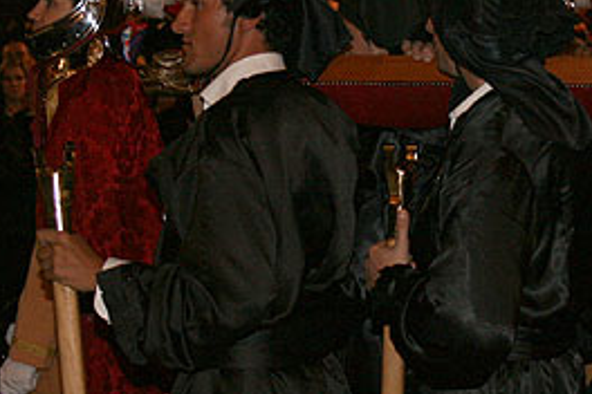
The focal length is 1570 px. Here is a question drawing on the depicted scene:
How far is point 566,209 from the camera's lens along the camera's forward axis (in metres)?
3.64

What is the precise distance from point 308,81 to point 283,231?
596mm

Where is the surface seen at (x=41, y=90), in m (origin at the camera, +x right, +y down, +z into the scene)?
(-0.82, -0.34, 5.11)

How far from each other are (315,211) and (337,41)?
1.86ft

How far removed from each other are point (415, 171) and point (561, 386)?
2.27 ft

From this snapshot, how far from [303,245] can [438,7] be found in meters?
0.66

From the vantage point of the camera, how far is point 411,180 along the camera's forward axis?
4.03 m

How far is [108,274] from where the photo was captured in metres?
3.61

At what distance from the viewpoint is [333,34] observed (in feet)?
12.9

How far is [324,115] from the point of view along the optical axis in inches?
143

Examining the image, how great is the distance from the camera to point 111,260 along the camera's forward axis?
12.2 feet

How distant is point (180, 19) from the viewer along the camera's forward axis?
3.86 metres

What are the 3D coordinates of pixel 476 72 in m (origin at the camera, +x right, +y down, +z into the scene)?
(0.42, -0.29, 3.65)

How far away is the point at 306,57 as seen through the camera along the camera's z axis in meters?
3.89

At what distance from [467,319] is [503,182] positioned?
0.32 meters

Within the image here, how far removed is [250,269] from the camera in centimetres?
344

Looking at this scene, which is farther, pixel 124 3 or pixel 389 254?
pixel 124 3

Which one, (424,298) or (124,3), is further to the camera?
(124,3)

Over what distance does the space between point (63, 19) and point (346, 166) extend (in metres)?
1.71

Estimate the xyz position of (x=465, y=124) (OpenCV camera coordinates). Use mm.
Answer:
(394, -170, 3636)
